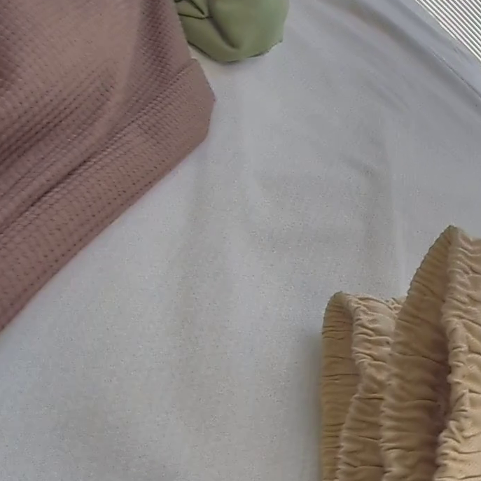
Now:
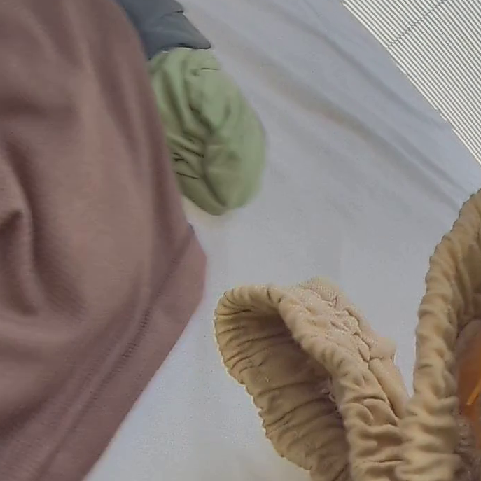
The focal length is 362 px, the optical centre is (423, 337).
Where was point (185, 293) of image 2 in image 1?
[178, 122]
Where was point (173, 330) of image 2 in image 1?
[156, 160]
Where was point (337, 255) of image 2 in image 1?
[381, 133]
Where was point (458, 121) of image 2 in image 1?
out of view
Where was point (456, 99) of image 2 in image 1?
out of view
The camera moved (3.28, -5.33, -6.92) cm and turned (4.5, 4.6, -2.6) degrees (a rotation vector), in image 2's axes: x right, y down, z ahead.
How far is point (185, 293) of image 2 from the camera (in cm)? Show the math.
In image 1: (178, 122)
Lens distortion: too large to triangulate
Estimated depth ≈ 17.7 cm
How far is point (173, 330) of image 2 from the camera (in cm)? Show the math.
In image 1: (156, 160)
Lens distortion: too large to triangulate
Estimated depth ≈ 16.5 cm
